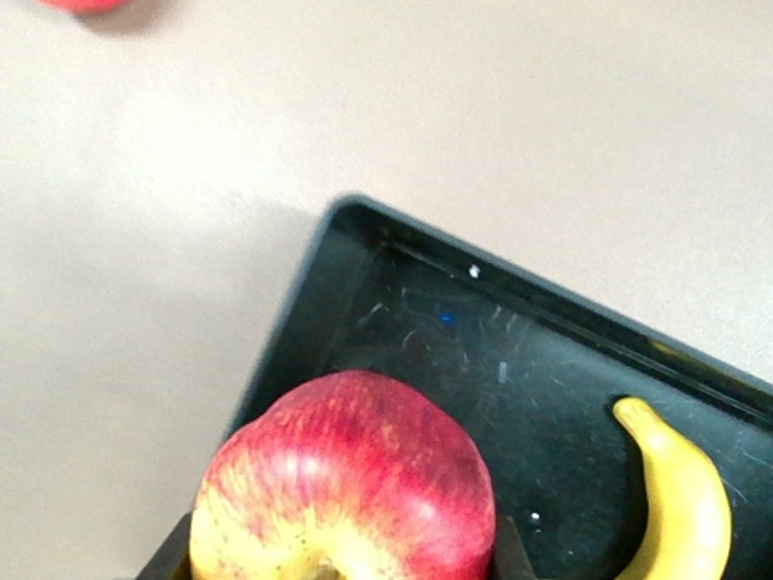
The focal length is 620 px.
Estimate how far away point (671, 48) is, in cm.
33.2
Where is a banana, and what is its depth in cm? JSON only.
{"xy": [674, 569], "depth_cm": 30.6}
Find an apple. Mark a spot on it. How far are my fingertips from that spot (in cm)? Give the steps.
Where the fingertips would meet: at (345, 562), depth ≈ 16.4 cm
Apple: at (345, 513), depth ≈ 12.1 cm
Forward = object depth - fingertip depth = 12.1 - 16.4 = -4.3 cm
Right of the fingertips ≈ 0.3 cm
Down from the fingertips ≈ -2.6 cm
Distance = √(forward² + right² + down²) = √((-4.3)² + 0.3² + (-2.6)²) = 5.0 cm
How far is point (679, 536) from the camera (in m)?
0.308
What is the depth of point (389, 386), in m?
0.152
